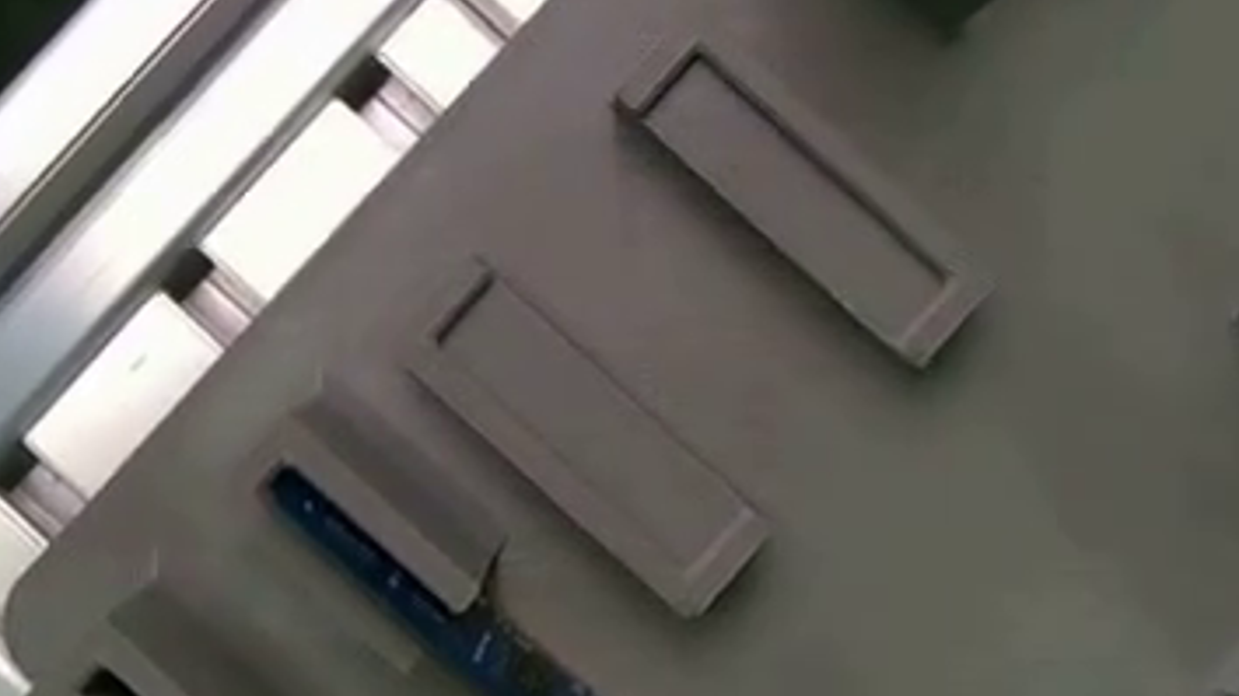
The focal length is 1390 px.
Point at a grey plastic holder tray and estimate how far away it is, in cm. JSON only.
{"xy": [715, 110], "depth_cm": 19.7}
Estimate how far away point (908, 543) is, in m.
0.21
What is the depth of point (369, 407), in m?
0.20
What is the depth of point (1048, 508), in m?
0.21
